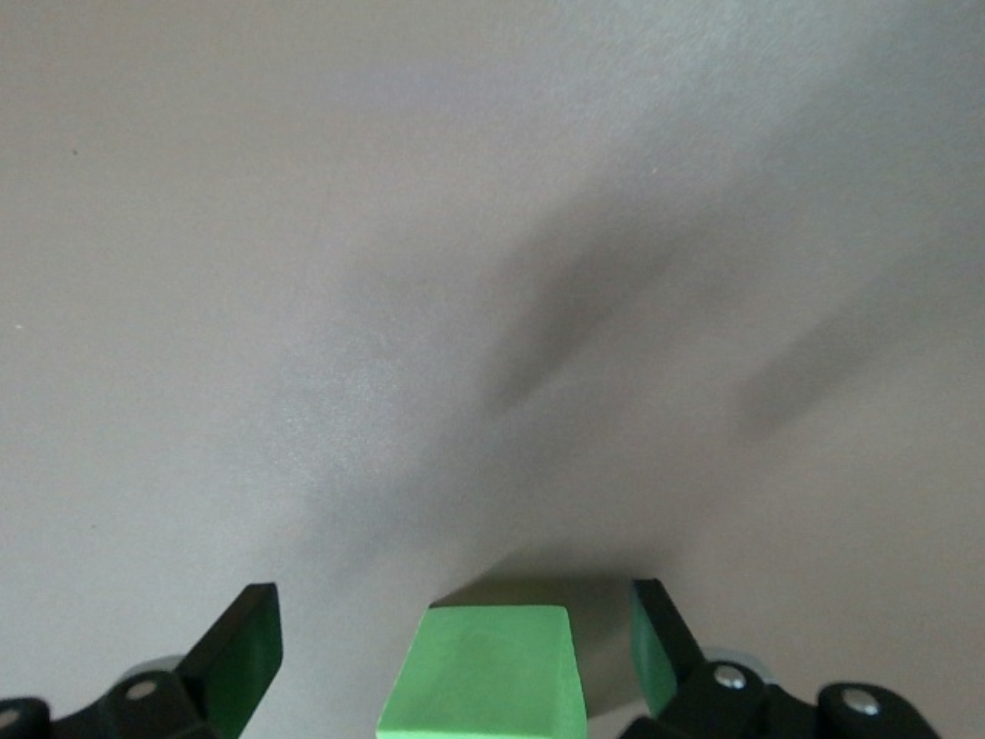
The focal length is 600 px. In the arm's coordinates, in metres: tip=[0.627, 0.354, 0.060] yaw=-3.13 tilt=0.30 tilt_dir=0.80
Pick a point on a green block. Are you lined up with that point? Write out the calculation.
Green block: pixel (490, 670)
Spot straight below the gripper: (501, 479)
Gap right in the image ≈ 0.001 m
Gap up in the image ≈ -0.062 m
Image right, in the arm's axes = (cos(yaw), sin(yaw)) = (cos(-3.13), sin(-3.13)) = (-1.000, -0.012)
Image up, in the arm's axes = (-sin(yaw), cos(yaw)) = (0.012, -1.000)
Move = gap right × image right + gap up × image up = 0.001 × (-1.000, -0.012) + (-0.062) × (0.012, -1.000) = (-0.002, 0.062) m
New position = tip + move = (0.627, 0.354) + (-0.002, 0.062) = (0.625, 0.416) m
Distance to move = √((-0.002)² + 0.062²) = 0.062 m
Lined up (within 0.02 m)? 0.062 ≥ 0.02, so no
